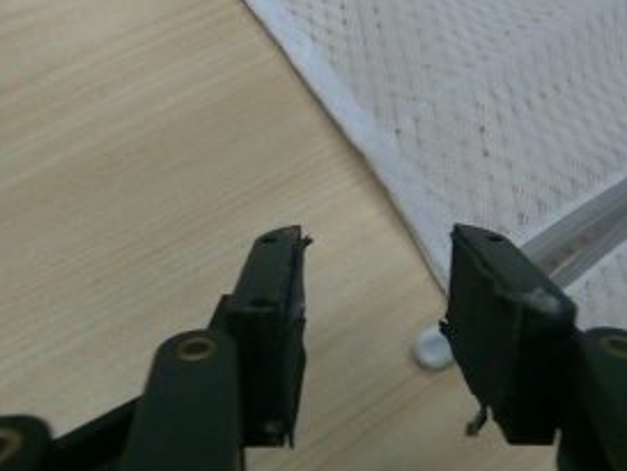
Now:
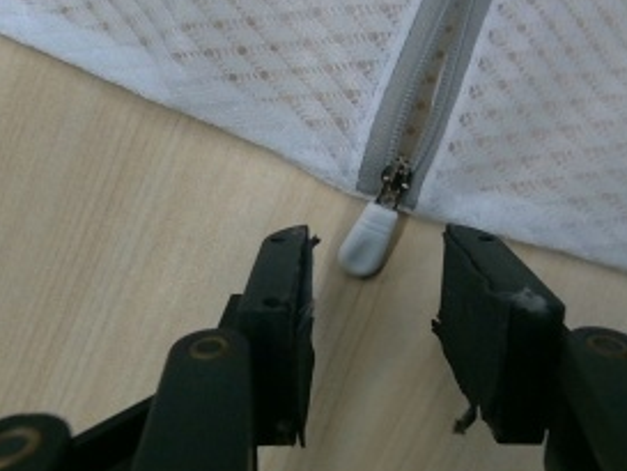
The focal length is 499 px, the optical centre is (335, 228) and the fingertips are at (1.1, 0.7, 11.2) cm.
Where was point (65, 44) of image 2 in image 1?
[320, 81]
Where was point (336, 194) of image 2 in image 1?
[440, 294]
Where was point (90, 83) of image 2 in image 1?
[316, 111]
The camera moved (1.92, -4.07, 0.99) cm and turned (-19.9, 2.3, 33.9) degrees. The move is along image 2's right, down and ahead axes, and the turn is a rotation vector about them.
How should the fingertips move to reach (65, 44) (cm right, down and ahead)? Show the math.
In image 1: (320, 81)
Lens distortion: small
Corrected for the turn = (320, 81) rotated by (19.9, -2.3, -33.9) degrees = (146, -79)
Shift in y = -79 - 44 = -123 px
Pixels from centre = -79 - 228 = -307 px
Depth = (focal length * move down - pixels from centre * move ahead) / shift = (499 * (-4.07) - (-307) * 0.99) / (-123) = (-2030.93 - (-303.93)) / (-123) = -1727 / (-123) = 14.0 cm
Right of the camera = (x - centre x) * depth / focal length = (65 - 335) * 14.0 / 499 = -7.6 cm
Down from the camera = (y - centre y) * depth / focal length = (44 - 228) * 14.0 / 499 = -5.2 cm
From the fingertips = (right, down, depth) - fingertips = (-7.6, -5.2, 14.0) - (1.1, 0.7, 11.2) = (-8.7, -5.9, 2.8) cm
Is that point where the fingertips would close? no
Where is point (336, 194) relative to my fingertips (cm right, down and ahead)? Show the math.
In image 1: (440, 294)
Lens distortion: small
Corrected for the turn = (440, 294) rotated by (19.9, -2.3, -33.9) degrees = (392, 62)
Shift in y = 62 - 194 = -132 px
Pixels from centre = 62 - 228 = -166 px
Depth = (focal length * move down - pixels from centre * move ahead) / shift = (499 * (-4.07) - (-166) * 0.99) / (-132) = (-2030.93 - (-164.34)) / (-132) = -1866.59 / (-132) = 14.1 cm
Right of the camera = (x - centre x) * depth / focal length = (336 - 335) * 14.1 / 499 = 0.0 cm
Down from the camera = (y - centre y) * depth / focal length = (194 - 228) * 14.1 / 499 = -1.0 cm
From the fingertips = (right, down, depth) - fingertips = (0.0, -1.0, 14.1) - (1.1, 0.7, 11.2) = (-1.1, -1.7, 2.9) cm
Is that point where the fingertips would close? no
